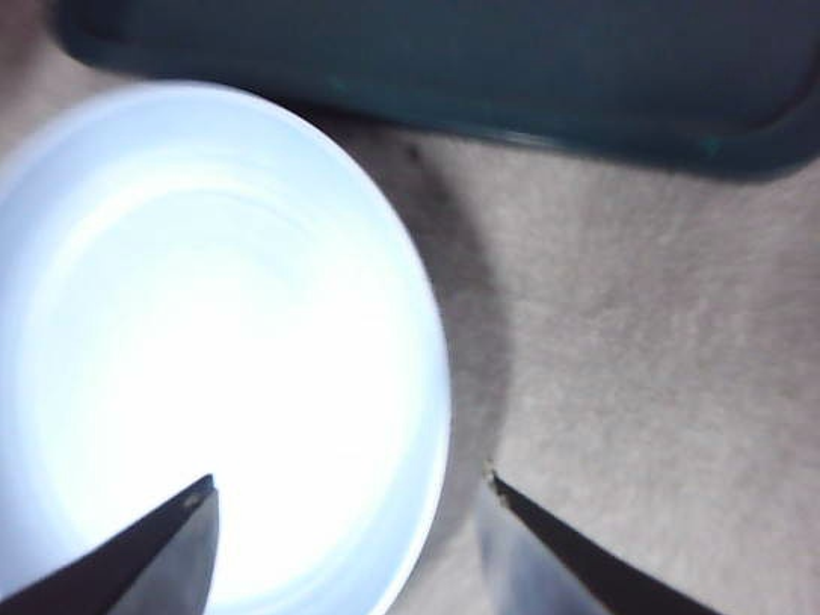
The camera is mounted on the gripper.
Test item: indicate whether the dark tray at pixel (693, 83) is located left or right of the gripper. right
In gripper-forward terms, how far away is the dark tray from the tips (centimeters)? 9.5
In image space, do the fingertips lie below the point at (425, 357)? yes
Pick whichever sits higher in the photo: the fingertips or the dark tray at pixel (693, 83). the dark tray at pixel (693, 83)
